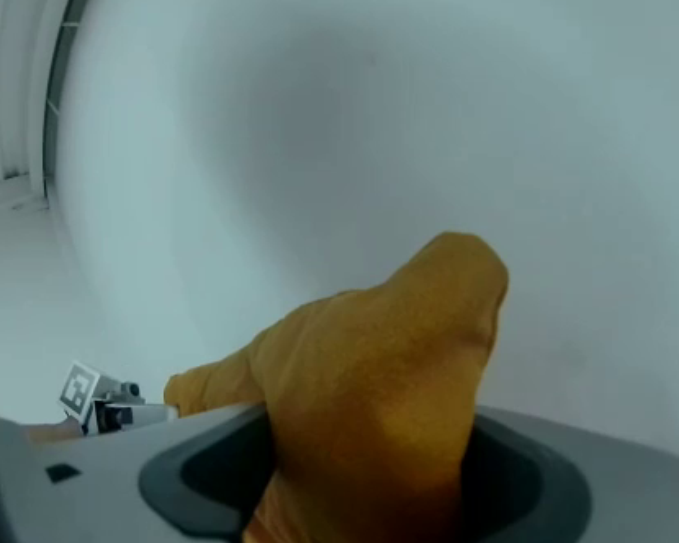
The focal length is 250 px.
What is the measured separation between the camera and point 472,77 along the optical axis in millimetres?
161

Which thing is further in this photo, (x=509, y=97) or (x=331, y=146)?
(x=331, y=146)

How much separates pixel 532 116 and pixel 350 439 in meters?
0.246

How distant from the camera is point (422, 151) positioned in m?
0.202

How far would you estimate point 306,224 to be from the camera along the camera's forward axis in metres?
0.285

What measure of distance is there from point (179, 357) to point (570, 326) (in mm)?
853

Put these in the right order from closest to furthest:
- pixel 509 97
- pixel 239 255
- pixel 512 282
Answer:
1. pixel 509 97
2. pixel 512 282
3. pixel 239 255

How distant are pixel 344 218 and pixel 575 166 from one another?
220 millimetres

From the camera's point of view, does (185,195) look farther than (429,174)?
Yes

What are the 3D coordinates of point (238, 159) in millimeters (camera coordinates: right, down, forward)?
(-135, -148, 304)

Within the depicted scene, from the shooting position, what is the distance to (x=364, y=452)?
59 millimetres

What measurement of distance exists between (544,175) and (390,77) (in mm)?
159

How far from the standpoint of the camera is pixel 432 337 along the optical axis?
0.066 metres

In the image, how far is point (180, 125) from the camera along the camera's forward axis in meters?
0.342

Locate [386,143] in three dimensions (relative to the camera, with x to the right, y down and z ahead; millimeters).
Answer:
(43, -120, 214)

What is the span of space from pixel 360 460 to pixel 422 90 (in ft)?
0.835

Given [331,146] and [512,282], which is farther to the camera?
[331,146]

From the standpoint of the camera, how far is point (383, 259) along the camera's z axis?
0.829 feet

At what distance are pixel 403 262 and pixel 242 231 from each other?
0.229 meters

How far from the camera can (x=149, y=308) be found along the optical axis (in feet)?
2.081

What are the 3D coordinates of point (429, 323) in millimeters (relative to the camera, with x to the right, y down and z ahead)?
(26, 15, 68)

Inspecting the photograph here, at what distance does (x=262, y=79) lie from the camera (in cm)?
25.0

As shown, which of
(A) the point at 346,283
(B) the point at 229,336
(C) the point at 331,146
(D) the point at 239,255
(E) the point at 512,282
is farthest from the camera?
(B) the point at 229,336
